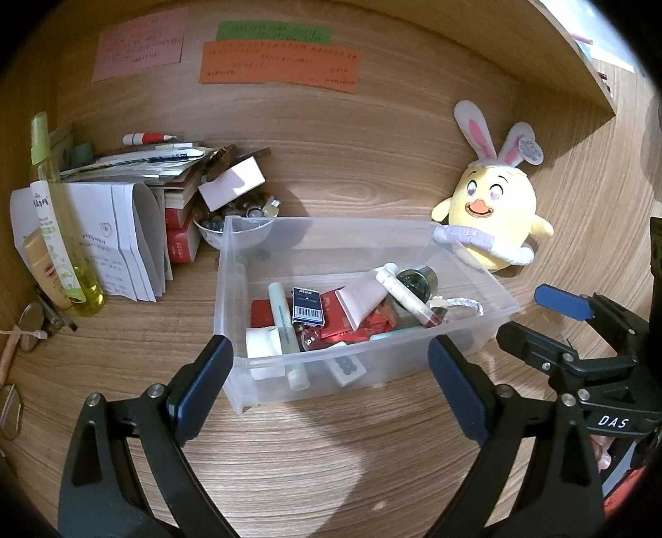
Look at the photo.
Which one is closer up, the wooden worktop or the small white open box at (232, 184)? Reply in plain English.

Weighing the wooden worktop against the small white open box at (232, 184) for camera distance, the nearer is the wooden worktop.

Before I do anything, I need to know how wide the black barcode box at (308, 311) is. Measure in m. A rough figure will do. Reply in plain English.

The physical width of the black barcode box at (308, 311) comes out to 0.03 m.

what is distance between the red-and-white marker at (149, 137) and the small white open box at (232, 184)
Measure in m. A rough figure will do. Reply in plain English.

The red-and-white marker and the small white open box at (232, 184) are 0.15 m apart.

